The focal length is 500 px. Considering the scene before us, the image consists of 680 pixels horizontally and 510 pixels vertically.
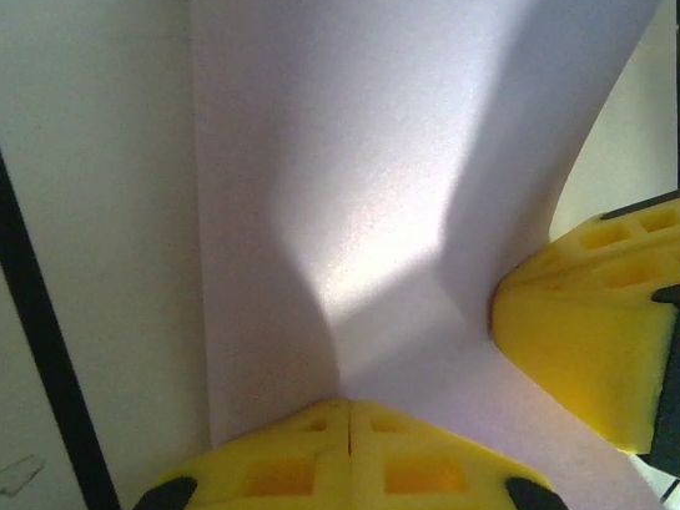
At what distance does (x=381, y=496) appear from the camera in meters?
0.061

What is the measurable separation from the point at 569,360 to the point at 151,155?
8.9 cm

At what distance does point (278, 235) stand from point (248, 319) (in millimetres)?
15

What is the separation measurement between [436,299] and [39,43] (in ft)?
0.274

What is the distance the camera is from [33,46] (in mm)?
60

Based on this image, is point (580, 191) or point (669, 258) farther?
point (580, 191)

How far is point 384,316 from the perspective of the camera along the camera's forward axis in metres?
0.099

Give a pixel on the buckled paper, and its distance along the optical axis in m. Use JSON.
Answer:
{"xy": [376, 131], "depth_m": 0.091}

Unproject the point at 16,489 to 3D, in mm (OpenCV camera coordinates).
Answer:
(-43, 31, 65)

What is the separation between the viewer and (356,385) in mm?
97

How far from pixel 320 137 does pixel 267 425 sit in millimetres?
49

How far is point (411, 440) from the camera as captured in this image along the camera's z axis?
0.075 meters

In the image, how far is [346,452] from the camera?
7.2cm

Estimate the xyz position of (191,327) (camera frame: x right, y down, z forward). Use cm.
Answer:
(-2.3, 1.1, 7.7)

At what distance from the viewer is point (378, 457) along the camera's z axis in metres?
0.071

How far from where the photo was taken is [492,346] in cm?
12.3

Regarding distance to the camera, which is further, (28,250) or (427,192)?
(427,192)

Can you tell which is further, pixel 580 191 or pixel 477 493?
pixel 580 191
